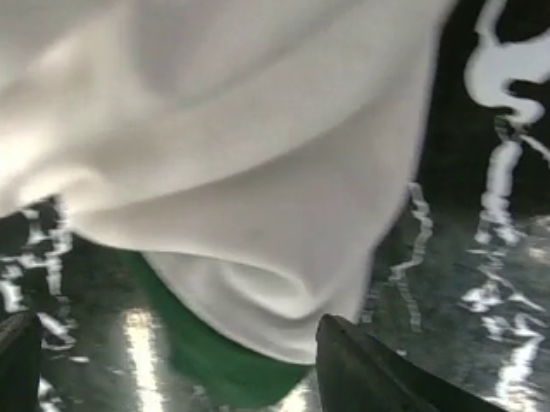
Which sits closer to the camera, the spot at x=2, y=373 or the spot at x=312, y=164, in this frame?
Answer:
spot at x=2, y=373
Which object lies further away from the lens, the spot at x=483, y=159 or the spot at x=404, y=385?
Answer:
spot at x=483, y=159
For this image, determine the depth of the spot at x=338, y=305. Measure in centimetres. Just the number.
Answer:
16.9
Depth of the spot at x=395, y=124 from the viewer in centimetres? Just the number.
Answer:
15.4
